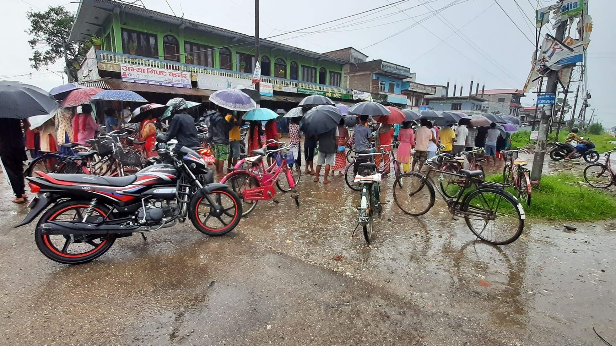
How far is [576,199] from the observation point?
5.79 meters

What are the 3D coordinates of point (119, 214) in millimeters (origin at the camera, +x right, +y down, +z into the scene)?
(-2101, 464, 3605)

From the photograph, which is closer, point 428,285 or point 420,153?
point 428,285

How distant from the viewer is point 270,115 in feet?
25.2

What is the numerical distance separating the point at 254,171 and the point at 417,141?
482 cm

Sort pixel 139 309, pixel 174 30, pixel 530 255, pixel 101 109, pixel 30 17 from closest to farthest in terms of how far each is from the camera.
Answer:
1. pixel 139 309
2. pixel 530 255
3. pixel 101 109
4. pixel 174 30
5. pixel 30 17

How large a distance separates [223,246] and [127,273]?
1051 millimetres

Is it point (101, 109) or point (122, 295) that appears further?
point (101, 109)

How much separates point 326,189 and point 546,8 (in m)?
5.73

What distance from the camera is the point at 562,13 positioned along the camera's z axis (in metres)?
5.66

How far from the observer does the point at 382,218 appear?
5160mm

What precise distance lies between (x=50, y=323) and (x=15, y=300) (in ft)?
1.95

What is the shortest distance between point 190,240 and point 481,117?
9389 mm

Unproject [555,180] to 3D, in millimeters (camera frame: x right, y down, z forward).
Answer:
(5851, 171, 7016)

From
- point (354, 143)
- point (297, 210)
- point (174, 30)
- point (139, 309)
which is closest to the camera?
point (139, 309)

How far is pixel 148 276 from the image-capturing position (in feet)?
10.7

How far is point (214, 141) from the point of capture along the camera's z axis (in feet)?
24.3

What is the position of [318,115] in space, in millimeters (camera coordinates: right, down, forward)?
(229, -1197, 6528)

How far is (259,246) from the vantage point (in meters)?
4.00

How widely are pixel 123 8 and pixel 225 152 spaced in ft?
42.3

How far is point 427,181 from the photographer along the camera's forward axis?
4.99 metres

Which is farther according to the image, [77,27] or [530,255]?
[77,27]

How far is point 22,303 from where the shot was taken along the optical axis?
9.19 ft
